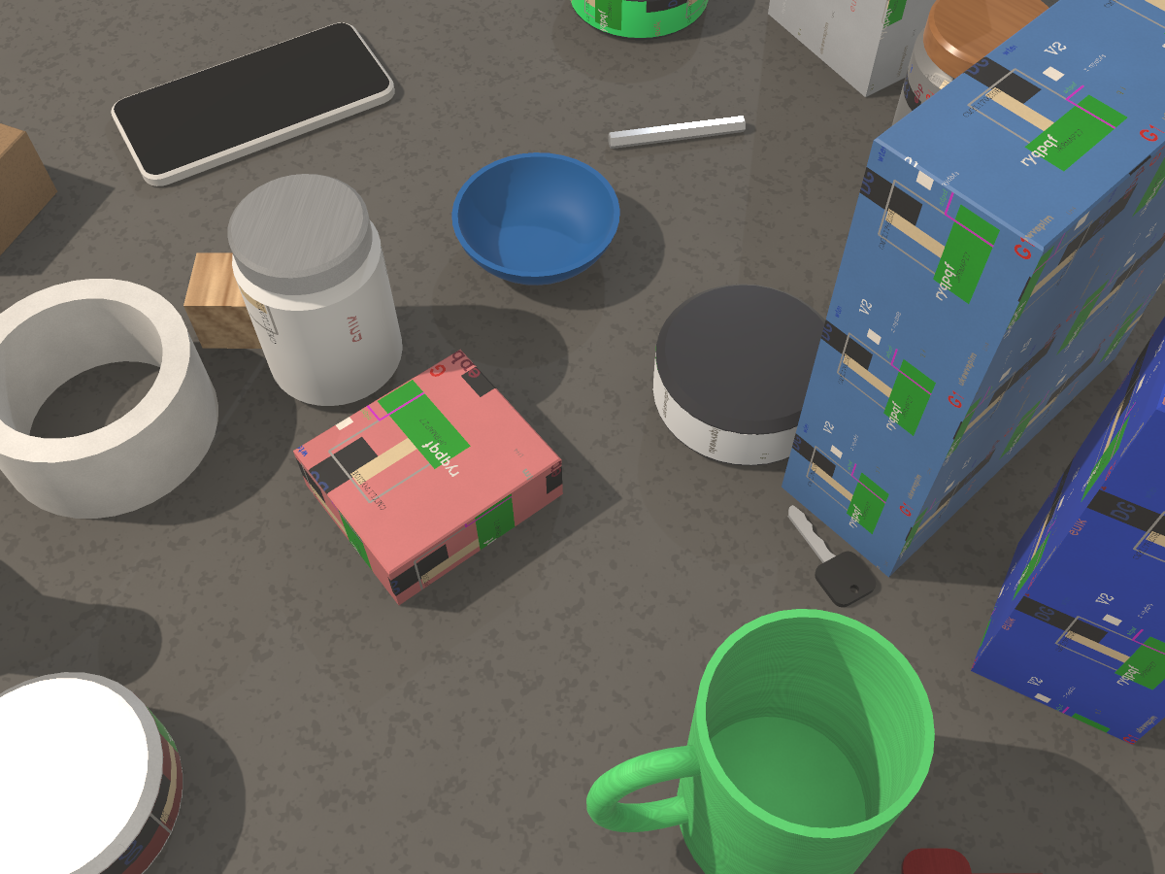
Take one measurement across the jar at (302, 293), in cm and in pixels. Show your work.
Actual size ≈ 6.2 cm
Endpoints: (248, 312), (386, 266)
Size in pixels = sqrt((386 - 248)^2 + (312 - 266)^2) = 145 px
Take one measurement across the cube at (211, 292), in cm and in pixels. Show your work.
Actual size ≈ 4.7 cm
Endpoints: (199, 253), (229, 347)
Size in pixels = sqrt((229 - 199)^2 + (347 - 253)^2) = 99 px
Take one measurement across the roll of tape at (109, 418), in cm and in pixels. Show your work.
Actual size ≈ 10.9 cm
Endpoints: (109, 279), (109, 516)
Size in pixels = 516 - 279 = 237 px
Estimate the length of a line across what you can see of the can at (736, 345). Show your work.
Actual size ≈ 8.6 cm
Endpoints: (707, 456), (753, 285)
Size in pixels = sqrt((753 - 707)^2 + (456 - 285)^2) = 177 px
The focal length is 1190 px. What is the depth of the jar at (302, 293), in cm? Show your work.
Distance from the camera = focal length * actual size / size in pixels = 1190 * 6.2 / 145 = 50.9 cm
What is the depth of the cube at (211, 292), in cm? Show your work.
Distance from the camera = focal length * actual size / size in pixels = 1190 * 4.7 / 99 = 56.5 cm
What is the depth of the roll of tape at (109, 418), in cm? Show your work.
Distance from the camera = focal length * actual size / size in pixels = 1190 * 10.9 / 237 = 54.7 cm
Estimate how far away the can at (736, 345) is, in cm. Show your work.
Distance from the camera = focal length * actual size / size in pixels = 1190 * 8.6 / 177 = 57.8 cm
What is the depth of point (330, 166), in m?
0.654
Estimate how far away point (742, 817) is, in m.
0.372
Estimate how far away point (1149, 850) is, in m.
0.454
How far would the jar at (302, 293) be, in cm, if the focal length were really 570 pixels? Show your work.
Distance from the camera = focal length * actual size / size in pixels = 570 * 6.2 / 145 = 24.4 cm
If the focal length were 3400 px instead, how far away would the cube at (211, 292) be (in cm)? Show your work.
Distance from the camera = focal length * actual size / size in pixels = 3400 * 4.7 / 99 = 161.4 cm
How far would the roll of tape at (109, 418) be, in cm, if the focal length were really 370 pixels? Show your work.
Distance from the camera = focal length * actual size / size in pixels = 370 * 10.9 / 237 = 17.0 cm
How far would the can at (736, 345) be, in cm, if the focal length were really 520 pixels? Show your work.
Distance from the camera = focal length * actual size / size in pixels = 520 * 8.6 / 177 = 25.3 cm
